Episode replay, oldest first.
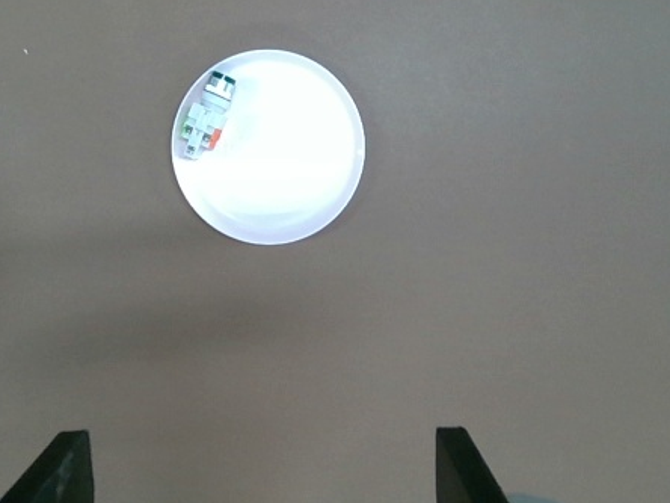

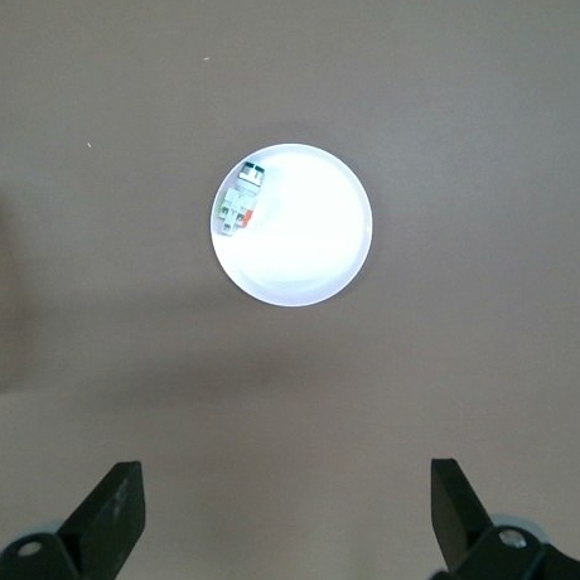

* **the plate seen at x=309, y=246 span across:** 186 millimetres
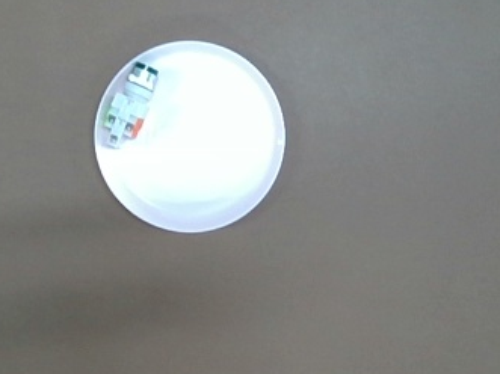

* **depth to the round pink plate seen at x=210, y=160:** 585 millimetres
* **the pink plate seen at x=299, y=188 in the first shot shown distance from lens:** 578 millimetres
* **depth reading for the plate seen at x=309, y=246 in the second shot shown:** 576 millimetres
